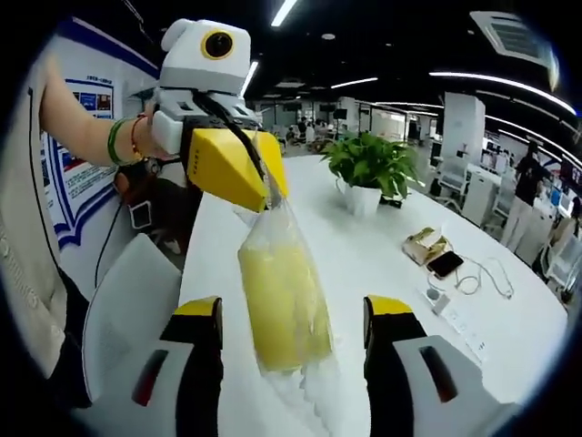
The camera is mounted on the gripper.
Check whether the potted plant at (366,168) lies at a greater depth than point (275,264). yes
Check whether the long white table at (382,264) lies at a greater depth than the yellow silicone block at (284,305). yes
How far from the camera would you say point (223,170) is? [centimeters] It's about 7.6 cm away.
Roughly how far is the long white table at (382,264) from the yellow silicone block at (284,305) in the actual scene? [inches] 19.7 in
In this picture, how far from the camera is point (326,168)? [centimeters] Maybe 142.1 cm.
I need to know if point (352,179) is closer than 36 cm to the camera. no
